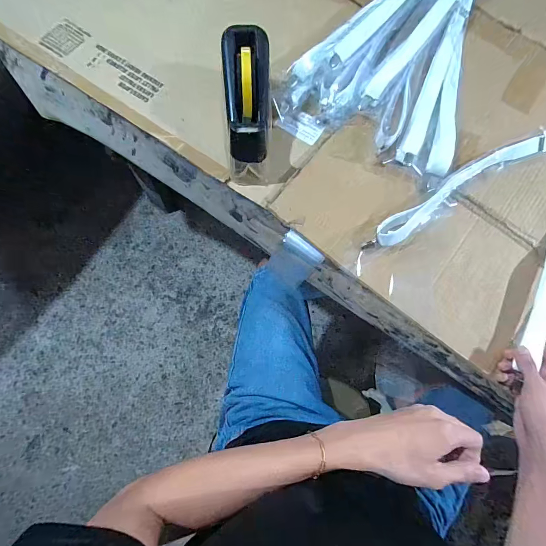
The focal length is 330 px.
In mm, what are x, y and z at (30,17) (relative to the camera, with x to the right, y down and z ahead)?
(-427, -450, 579)

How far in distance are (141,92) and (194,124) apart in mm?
110

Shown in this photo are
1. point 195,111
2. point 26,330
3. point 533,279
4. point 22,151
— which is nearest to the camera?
point 533,279

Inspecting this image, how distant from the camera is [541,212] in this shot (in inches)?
20.52

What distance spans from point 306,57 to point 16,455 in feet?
4.548

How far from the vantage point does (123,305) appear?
123.6 cm

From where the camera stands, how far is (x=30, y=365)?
3.808ft

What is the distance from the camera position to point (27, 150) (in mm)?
1038

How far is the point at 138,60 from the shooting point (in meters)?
0.578

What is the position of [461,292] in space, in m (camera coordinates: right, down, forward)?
(0.281, 0.030, 0.489)

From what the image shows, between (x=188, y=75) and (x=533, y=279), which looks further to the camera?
(x=188, y=75)

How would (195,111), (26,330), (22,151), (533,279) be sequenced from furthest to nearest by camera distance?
(26,330) → (22,151) → (195,111) → (533,279)

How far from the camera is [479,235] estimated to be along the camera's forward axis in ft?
1.658

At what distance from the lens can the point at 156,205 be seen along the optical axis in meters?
1.330

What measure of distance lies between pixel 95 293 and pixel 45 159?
48.4cm

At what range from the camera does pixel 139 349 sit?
3.926 ft

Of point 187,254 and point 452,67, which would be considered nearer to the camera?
point 452,67

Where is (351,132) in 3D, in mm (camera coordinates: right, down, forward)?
(127, -229, 535)

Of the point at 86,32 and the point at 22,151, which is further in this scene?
the point at 22,151

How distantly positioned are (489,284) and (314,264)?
0.261m

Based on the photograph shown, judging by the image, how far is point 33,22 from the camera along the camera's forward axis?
0.577 meters

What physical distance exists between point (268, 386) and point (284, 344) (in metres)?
0.075

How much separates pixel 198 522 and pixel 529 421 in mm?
387
